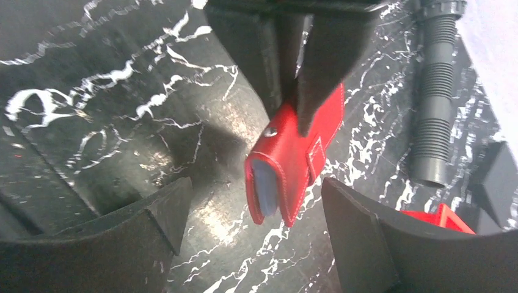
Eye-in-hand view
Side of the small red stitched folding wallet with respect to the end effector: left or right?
From what I can see, right.
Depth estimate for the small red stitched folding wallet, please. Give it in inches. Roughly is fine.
It's about 5 inches away.
